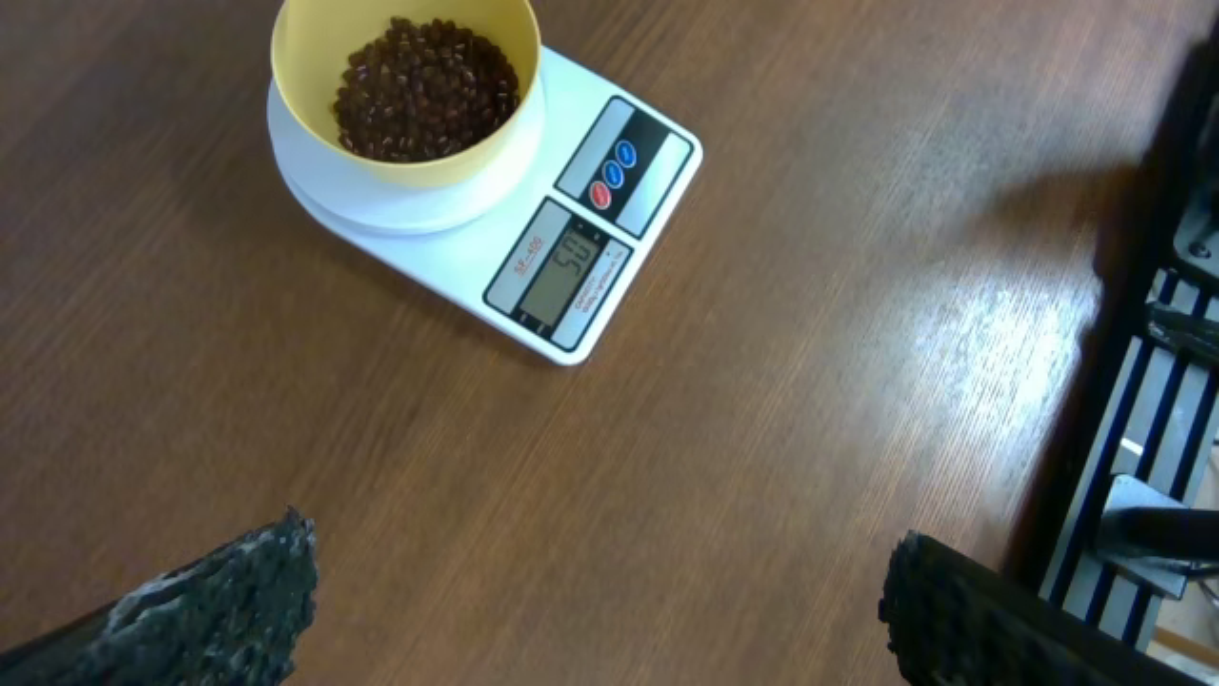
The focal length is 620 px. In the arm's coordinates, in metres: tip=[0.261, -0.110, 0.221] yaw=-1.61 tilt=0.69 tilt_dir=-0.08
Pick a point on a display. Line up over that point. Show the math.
Display: at (566, 271)
Spot straight below the gripper: (592, 510)
Error right in the image ≈ -0.016 m
Error up in the image ≈ 0.123 m
Image right, in the arm's axes = (cos(yaw), sin(yaw)) = (cos(-1.61), sin(-1.61)) = (-0.039, -0.999)
Image up, in the arm's axes = (-sin(yaw), cos(yaw)) = (0.999, -0.039)
Move = error right × image right + error up × image up = -0.016 × (-0.039, -0.999) + 0.123 × (0.999, -0.039) = (0.124, 0.011) m
New position = tip + move = (0.261, -0.110) + (0.124, 0.011) = (0.385, -0.099) m
Length of the move = √(0.124² + 0.011²) = 0.124 m
Lined up already (within 0.02 m)? 0.124 ≥ 0.02, so no
